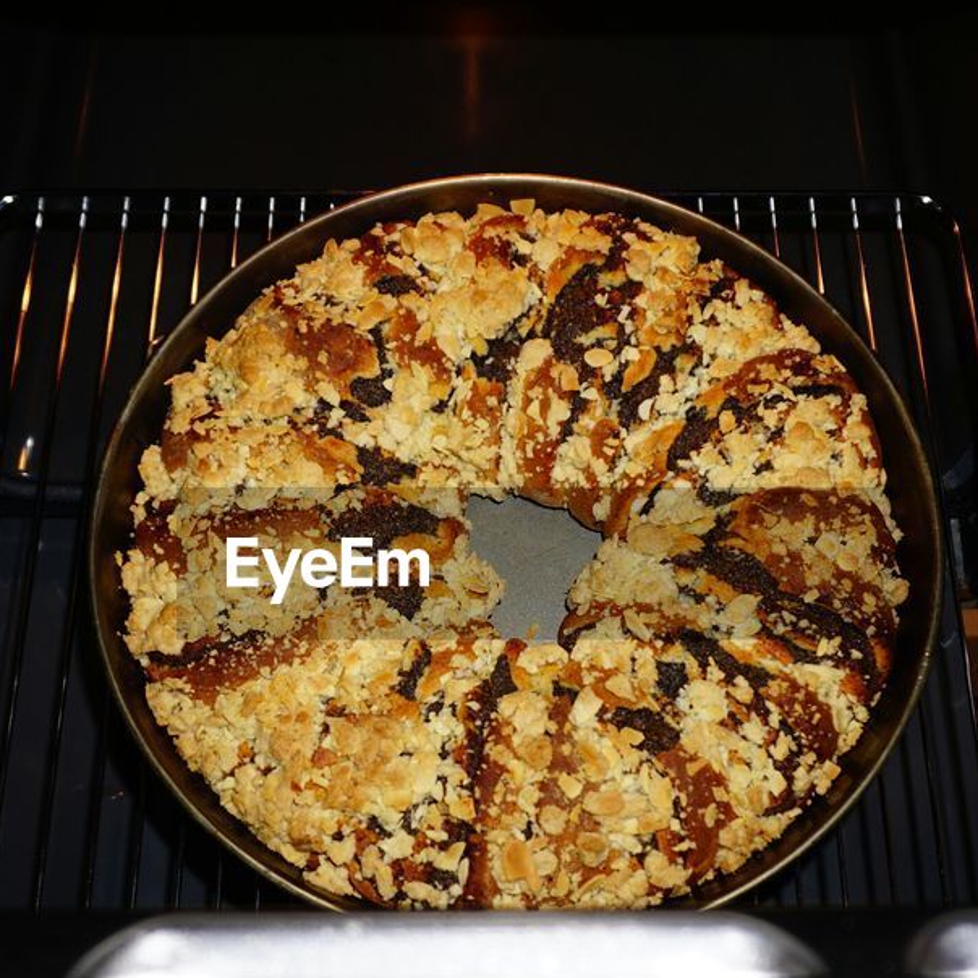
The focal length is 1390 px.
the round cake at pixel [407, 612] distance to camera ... 42.6cm
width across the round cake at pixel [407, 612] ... 24.3cm
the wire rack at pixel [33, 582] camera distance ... 53.4cm
